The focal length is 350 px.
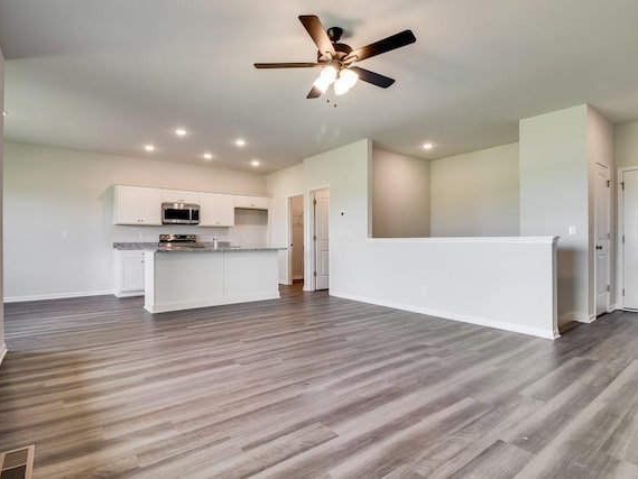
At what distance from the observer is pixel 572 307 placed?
15.0ft

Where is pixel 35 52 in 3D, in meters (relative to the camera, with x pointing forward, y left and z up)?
(2.91, 2.49, 1.64)

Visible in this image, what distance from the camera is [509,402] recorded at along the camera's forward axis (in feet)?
7.48

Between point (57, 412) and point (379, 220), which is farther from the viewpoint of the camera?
point (379, 220)

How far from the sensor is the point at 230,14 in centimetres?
250

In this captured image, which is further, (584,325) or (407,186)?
(407,186)

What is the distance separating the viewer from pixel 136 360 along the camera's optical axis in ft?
9.57

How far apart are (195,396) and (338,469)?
1.15 metres

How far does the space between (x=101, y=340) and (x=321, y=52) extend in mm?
3457

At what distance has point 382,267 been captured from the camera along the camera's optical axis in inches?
218

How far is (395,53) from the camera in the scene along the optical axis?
3.08 m

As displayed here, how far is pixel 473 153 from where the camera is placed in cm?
675

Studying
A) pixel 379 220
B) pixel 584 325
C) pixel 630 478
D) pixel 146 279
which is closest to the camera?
pixel 630 478

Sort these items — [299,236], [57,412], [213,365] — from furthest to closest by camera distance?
[299,236]
[213,365]
[57,412]

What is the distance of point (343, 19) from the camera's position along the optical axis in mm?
2603

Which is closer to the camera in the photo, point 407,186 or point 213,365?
point 213,365

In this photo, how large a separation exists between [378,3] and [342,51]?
40 centimetres

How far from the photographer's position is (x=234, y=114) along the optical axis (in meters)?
4.52

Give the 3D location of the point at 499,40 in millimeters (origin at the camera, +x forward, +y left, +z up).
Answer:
(2939, -1486, 1643)

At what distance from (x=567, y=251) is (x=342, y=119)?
11.1ft

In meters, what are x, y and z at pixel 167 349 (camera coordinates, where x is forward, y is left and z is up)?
(3.22, 1.44, -1.04)

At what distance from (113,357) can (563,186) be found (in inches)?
214

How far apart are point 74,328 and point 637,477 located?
193 inches
